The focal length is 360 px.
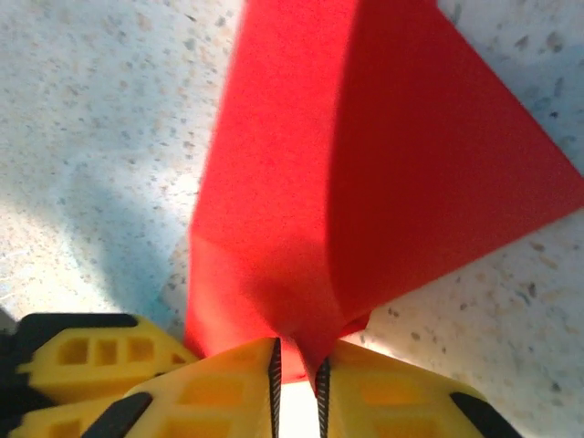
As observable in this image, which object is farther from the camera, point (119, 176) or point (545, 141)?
point (119, 176)

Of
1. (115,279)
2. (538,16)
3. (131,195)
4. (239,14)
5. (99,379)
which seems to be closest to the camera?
(538,16)

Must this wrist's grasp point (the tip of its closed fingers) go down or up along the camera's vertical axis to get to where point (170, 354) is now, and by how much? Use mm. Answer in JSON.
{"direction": "down", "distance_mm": 18}

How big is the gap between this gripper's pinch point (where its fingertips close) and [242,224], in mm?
43

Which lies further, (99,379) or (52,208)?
(52,208)

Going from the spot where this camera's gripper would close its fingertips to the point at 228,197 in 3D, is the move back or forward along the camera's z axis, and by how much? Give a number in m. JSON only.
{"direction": "forward", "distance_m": 0.022}

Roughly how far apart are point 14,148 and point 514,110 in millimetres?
268

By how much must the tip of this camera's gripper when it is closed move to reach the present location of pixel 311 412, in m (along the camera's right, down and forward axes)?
(0.005, 0.031, 0.029)

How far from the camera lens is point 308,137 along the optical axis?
0.297ft

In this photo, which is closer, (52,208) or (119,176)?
(119,176)

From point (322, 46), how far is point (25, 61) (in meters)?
0.18

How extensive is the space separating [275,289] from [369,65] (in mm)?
67

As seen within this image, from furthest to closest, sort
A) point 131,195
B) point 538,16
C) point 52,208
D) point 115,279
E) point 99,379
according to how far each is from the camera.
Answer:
point 52,208 > point 115,279 > point 131,195 > point 99,379 > point 538,16

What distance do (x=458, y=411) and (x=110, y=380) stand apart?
118 mm

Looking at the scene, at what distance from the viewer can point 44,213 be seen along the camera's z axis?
220mm

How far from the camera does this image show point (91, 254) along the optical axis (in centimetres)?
19.4

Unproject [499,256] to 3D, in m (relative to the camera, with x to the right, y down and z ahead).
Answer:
(0.043, 0.007, 0.075)

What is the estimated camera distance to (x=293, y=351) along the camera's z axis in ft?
0.35

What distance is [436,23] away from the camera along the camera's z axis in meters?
0.07

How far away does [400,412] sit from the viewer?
58 millimetres

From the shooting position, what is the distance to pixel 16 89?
0.648 feet

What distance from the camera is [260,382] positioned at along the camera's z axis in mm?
67

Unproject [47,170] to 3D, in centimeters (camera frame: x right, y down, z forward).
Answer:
(-13.9, -3.0, 20.0)

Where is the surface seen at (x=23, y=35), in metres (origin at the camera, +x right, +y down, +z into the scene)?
(-0.134, -0.093, 0.176)

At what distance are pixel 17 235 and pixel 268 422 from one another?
0.28 m

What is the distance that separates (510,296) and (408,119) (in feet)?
0.14

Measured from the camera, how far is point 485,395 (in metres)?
0.08
